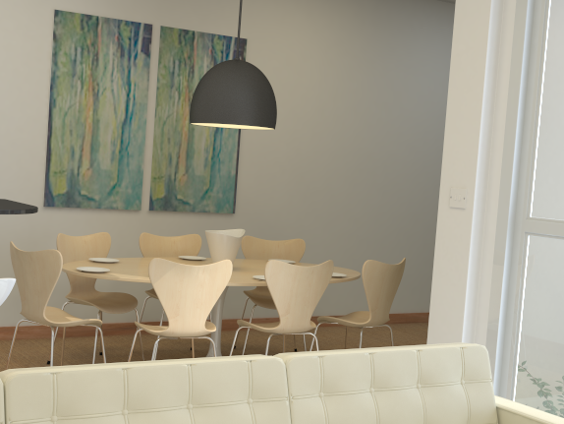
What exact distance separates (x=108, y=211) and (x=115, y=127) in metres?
0.67

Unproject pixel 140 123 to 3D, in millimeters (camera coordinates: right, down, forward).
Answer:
(-1148, -716, 6968)

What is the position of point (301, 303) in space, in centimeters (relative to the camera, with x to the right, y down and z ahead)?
(11, 56, 533)

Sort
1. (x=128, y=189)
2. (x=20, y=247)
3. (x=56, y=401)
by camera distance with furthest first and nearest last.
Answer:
(x=128, y=189), (x=20, y=247), (x=56, y=401)

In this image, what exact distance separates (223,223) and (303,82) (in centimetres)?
149

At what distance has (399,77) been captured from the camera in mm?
8502

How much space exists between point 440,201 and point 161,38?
310 cm

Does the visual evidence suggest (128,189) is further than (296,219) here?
No

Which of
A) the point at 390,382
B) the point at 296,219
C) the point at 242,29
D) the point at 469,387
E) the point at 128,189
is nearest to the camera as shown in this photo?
the point at 390,382

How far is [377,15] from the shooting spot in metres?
8.29

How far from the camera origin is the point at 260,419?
230cm

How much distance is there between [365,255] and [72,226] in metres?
3.00

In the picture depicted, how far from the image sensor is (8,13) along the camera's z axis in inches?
248

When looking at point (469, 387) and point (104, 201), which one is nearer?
point (469, 387)

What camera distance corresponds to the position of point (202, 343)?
22.9 ft

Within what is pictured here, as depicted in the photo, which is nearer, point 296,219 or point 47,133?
point 47,133

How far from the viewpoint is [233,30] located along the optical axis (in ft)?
24.3

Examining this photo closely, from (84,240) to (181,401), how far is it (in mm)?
4067

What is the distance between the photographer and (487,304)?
15.6 feet

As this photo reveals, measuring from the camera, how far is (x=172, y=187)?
7.18 m

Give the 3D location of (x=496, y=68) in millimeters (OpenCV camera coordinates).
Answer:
(1131, -761, 4749)

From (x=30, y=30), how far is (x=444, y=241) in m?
3.51

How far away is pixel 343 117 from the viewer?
8161 millimetres
